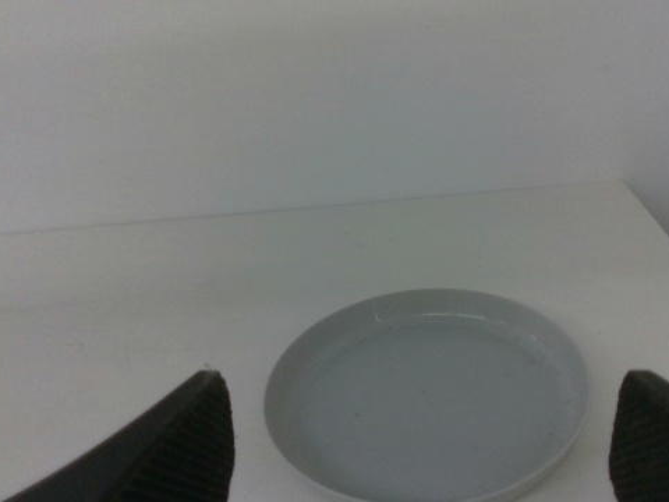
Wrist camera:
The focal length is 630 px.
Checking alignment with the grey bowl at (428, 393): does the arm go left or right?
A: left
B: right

B

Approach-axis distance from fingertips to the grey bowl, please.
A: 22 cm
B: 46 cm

A

